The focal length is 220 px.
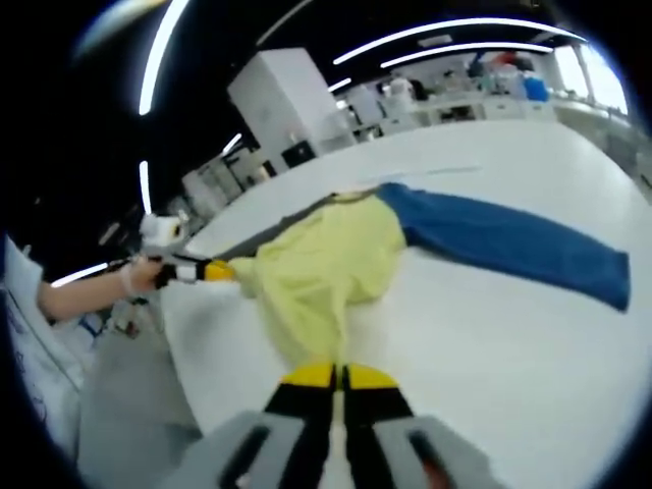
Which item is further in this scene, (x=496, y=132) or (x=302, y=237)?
(x=496, y=132)

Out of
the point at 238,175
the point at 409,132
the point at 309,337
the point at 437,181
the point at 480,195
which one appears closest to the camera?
the point at 309,337

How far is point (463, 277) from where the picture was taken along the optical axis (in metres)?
0.179

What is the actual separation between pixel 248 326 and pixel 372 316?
0.584 ft

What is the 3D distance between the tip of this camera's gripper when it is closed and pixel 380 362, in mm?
45

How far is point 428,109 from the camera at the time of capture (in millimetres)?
1764

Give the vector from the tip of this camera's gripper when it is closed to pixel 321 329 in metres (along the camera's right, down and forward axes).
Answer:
(-0.022, -0.004, 0.032)

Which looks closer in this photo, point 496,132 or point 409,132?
point 496,132

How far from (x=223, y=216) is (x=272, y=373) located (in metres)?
1.432

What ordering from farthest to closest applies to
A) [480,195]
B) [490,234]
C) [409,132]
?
[409,132], [480,195], [490,234]

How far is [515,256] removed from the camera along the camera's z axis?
15.8 centimetres

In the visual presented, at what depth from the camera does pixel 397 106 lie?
179.9 centimetres

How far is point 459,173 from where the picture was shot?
0.331 m

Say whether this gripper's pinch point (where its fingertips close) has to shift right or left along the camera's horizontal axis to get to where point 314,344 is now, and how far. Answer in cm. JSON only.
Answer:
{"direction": "left", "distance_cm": 2.7}

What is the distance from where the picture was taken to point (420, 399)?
11.9 cm

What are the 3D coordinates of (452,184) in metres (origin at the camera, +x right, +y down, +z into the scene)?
(0.202, -0.135, 0.312)

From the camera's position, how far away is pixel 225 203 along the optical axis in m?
5.644

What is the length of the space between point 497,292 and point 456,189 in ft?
0.709

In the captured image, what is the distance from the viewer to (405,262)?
0.761ft

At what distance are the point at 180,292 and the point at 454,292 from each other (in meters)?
0.724

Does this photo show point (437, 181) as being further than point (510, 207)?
Yes

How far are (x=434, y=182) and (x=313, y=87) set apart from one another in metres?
3.312

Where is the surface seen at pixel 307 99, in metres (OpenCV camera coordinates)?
(-0.412, -2.349, 2.384)

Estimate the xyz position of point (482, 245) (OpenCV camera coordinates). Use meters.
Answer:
(0.158, -0.019, 0.192)

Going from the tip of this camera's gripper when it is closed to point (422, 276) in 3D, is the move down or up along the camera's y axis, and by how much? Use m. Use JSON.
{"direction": "up", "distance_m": 0.041}

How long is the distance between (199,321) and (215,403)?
0.219 meters

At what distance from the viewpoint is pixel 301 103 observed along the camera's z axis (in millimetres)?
2327
